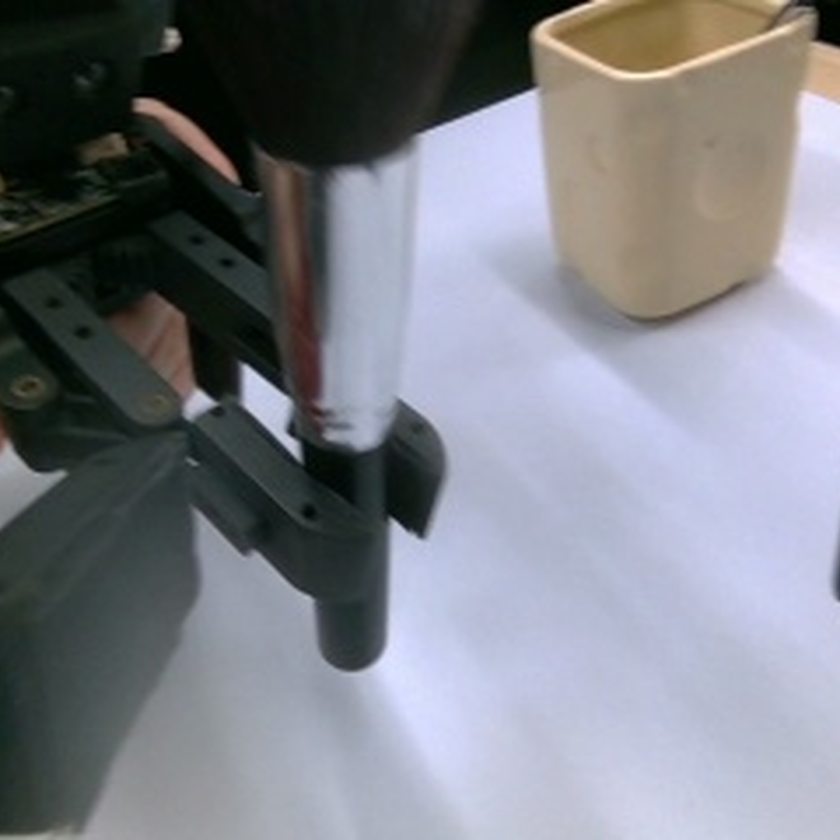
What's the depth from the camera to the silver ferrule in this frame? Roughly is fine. roughly 4 inches
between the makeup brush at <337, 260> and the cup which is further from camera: the cup
